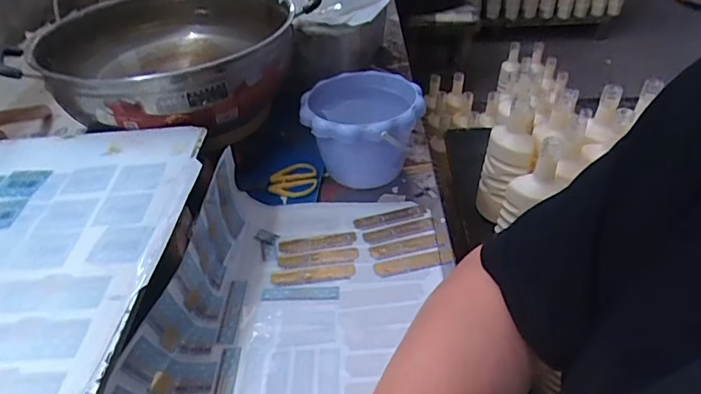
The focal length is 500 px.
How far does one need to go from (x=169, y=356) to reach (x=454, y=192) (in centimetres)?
87.2

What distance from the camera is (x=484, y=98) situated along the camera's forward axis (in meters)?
1.978

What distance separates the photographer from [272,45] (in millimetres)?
651

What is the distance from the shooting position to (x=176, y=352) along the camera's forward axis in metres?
0.484

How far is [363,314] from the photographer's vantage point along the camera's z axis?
51.3 centimetres

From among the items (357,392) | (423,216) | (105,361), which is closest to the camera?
(105,361)

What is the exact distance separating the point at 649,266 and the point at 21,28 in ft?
4.492

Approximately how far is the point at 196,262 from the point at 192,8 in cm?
45.7

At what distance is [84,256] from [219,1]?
0.472m

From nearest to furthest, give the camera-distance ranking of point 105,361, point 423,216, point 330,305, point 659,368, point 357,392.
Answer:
point 659,368 < point 105,361 < point 357,392 < point 330,305 < point 423,216

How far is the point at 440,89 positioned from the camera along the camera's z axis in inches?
59.11

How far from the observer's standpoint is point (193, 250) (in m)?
0.489

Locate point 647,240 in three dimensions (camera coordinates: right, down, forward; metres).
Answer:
(0.145, 0.021, 0.246)

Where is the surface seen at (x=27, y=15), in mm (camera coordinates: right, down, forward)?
(-743, -418, 1158)

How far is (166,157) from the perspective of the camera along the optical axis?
52.0cm

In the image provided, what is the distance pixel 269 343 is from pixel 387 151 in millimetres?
263

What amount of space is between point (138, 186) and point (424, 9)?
6.714 feet

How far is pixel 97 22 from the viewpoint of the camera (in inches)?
27.47

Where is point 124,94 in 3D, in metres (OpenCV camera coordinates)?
(-0.242, -0.109, 0.537)

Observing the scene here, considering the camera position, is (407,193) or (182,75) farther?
(407,193)

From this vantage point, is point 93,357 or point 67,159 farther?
point 67,159

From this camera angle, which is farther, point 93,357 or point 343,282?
point 343,282

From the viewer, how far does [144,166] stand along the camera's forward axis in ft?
1.685
